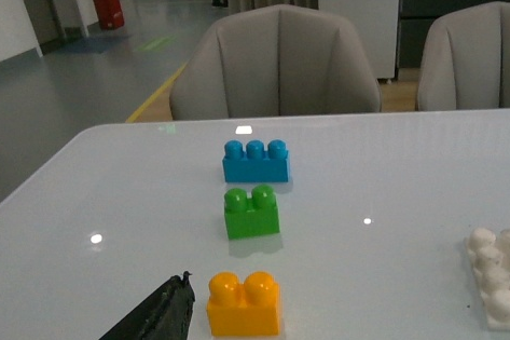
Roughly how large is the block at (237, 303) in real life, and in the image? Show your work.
Physical size: about 6.5 cm
Endpoints: (207, 303), (280, 303)
Size in pixels = 280 - 207 = 73 px
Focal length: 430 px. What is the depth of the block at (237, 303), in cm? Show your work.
Distance = focal length * physical size / size in pixels = 430 * 6.5 / 73 = 38.3 cm
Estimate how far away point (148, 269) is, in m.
0.491
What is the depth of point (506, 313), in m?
0.394
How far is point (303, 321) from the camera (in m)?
0.415
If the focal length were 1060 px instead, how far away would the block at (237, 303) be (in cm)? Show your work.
Distance = focal length * physical size / size in pixels = 1060 * 6.5 / 73 = 94.4 cm
